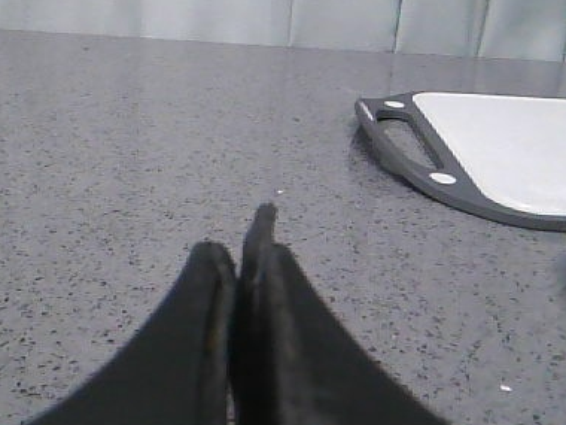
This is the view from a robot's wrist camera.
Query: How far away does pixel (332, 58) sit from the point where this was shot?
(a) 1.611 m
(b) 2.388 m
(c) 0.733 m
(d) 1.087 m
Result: c
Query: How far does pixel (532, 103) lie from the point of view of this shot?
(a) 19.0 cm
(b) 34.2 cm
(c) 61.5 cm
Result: c
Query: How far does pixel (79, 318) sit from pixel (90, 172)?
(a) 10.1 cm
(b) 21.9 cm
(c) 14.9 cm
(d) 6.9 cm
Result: c
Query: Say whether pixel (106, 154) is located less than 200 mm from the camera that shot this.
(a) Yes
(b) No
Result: b
